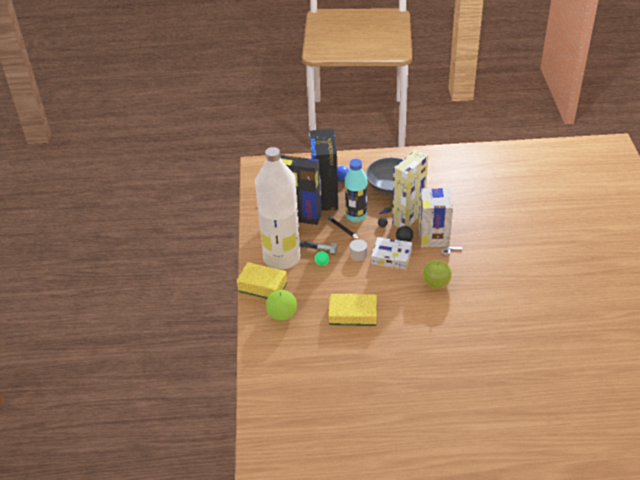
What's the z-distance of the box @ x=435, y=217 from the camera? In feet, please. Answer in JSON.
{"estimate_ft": 6.7}

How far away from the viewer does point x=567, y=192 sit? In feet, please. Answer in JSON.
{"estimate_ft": 7.3}

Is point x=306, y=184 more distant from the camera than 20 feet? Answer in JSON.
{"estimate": false}

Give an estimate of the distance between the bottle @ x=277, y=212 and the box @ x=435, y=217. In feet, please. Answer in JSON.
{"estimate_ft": 1.2}

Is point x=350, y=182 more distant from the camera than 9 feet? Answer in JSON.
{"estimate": false}

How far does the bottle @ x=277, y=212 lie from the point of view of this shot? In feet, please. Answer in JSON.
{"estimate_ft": 6.4}

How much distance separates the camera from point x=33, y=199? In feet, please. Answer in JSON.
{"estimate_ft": 12.1}

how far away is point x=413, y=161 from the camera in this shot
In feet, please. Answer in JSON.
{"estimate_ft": 6.8}

